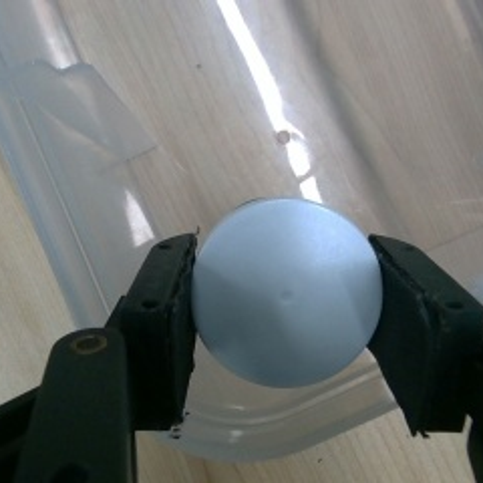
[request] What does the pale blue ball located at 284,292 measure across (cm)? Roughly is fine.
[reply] 4 centimeters.
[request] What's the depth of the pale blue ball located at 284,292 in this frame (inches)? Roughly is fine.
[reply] 3 inches.
